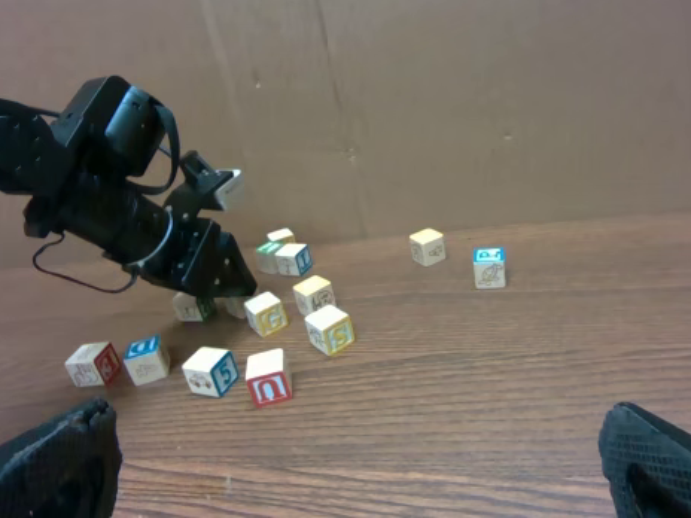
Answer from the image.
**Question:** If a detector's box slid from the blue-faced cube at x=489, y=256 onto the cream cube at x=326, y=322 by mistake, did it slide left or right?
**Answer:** Left

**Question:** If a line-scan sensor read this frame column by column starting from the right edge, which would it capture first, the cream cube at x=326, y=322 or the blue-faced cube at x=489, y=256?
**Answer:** The blue-faced cube

